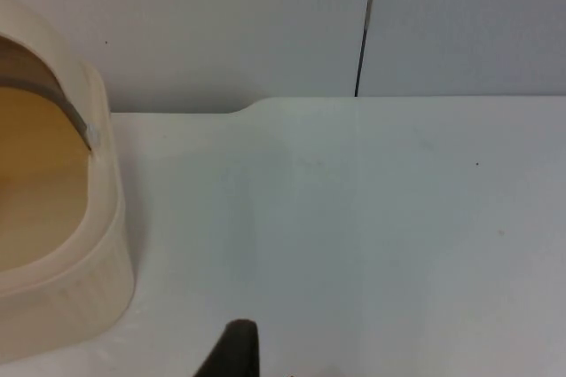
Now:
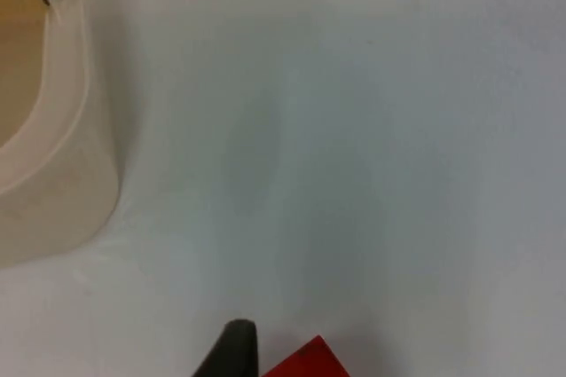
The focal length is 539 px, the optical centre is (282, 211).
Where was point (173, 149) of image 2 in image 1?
[175, 254]
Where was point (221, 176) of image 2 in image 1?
[213, 271]
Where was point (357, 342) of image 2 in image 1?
out of view
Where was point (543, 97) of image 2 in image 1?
[456, 197]
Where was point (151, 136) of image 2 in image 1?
[157, 245]
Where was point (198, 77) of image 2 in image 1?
[192, 200]
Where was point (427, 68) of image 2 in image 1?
[366, 182]
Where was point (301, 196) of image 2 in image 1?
[276, 281]
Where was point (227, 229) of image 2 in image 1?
[219, 310]
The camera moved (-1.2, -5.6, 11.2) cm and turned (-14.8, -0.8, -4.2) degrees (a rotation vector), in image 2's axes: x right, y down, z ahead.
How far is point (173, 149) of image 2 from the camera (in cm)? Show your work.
In image 1: (175, 254)
Lens distortion: small
Corrected for the turn = (175, 254) rotated by (14.8, 0.8, 4.2) degrees = (184, 106)
Disparity in y = 106 − 149 = -43 px
Pixels from centre = 106 − 211 = -105 px
Depth = (focal length × move down − pixels from centre × move ahead) ÷ disparity = (539 × (-5.6) − (-105) × 11.2) ÷ (-43) = (-3018.4 − (-1176)) ÷ (-43) = -1842.4 ÷ (-43) = 42.8 cm
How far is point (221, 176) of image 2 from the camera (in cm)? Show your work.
In image 1: (213, 271)
Lens distortion: small
Corrected for the turn = (213, 271) rotated by (14.8, 0.8, 4.2) degrees = (221, 126)
Disparity in y = 126 − 176 = -50 px
Pixels from centre = 126 − 211 = -85 px
Depth = (focal length × move down − pixels from centre × move ahead) ÷ disparity = (539 × (-5.6) − (-85) × 11.2) ÷ (-50) = (-3018.4 − (-952)) ÷ (-50) = -2066.4 ÷ (-50) = 41.3 cm
